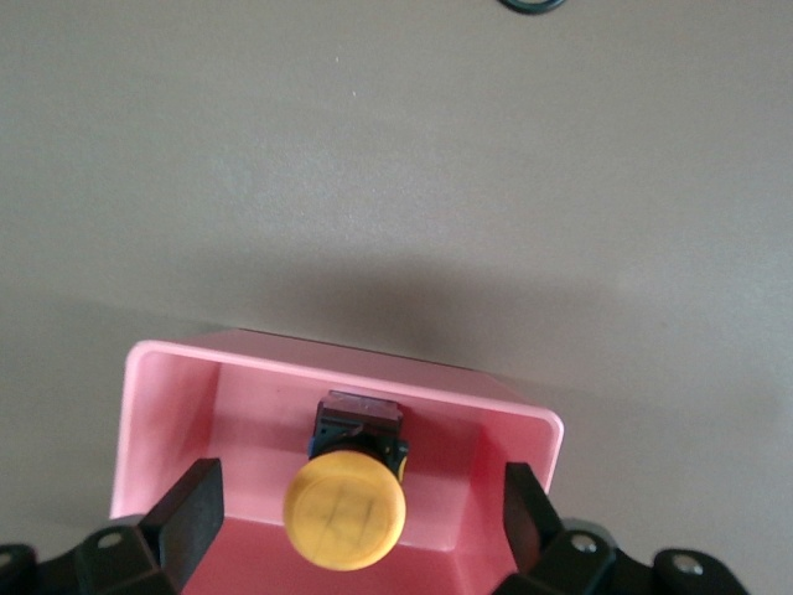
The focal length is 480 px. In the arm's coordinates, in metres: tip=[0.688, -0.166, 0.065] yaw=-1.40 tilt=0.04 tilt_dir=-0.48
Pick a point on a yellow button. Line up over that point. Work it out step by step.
Yellow button: pixel (345, 508)
Going straight down, the gripper lands at: (368, 474)
Gap right in the picture ≈ -0.007 m
Gap up in the picture ≈ -0.003 m
Picture right, in the arm's axes = (cos(yaw), sin(yaw)) = (cos(-1.40), sin(-1.40)) = (0.170, -0.985)
Picture up, in the arm's axes = (-sin(yaw), cos(yaw)) = (0.985, 0.170)
Move = gap right × picture right + gap up × picture up = -0.007 × (0.170, -0.985) + (-0.003) × (0.985, 0.170) = (-0.004, 0.006) m
New position = tip + move = (0.688, -0.166) + (-0.004, 0.006) = (0.684, -0.160) m
Distance to move = √((-0.004)² + 0.006²) = 0.007 m
Lined up to begin with (within 0.02 m)? 0.007 < 0.02, so yes
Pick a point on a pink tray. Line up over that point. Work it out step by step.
Pink tray: pixel (236, 361)
Going straight down, the gripper lands at: (368, 474)
Gap right in the picture ≈ -0.041 m
Gap up in the picture ≈ 0.041 m
Picture right, in the arm's axes = (cos(yaw), sin(yaw)) = (cos(-1.40), sin(-1.40)) = (0.170, -0.985)
Picture up, in the arm's axes = (-sin(yaw), cos(yaw)) = (0.985, 0.170)
Move = gap right × picture right + gap up × picture up = -0.041 × (0.170, -0.985) + 0.041 × (0.985, 0.170) = (0.033, 0.047) m
New position = tip + move = (0.688, -0.166) + (0.033, 0.047) = (0.721, -0.119) m
Distance to move = √(0.033² + 0.047²) = 0.057 m
Lined up to begin with (within 0.02 m)? 0.057 ≥ 0.02, so no
